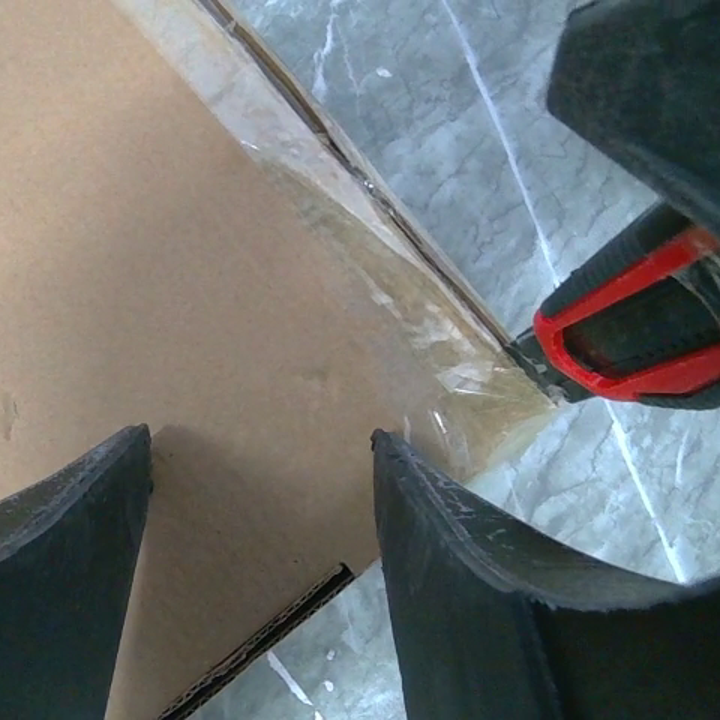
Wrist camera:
fingertips → the red-and-black utility knife: 8 centimeters
